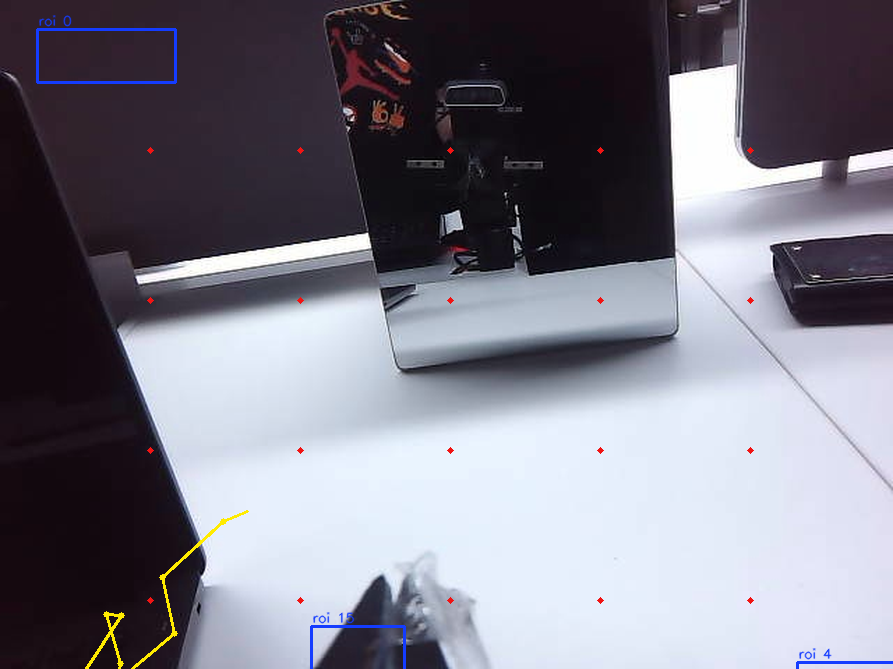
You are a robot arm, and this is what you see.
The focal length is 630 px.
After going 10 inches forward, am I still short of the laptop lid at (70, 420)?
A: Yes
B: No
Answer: B: No
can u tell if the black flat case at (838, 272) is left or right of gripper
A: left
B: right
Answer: B: right
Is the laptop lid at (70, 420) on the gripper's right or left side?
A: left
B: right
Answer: A: left
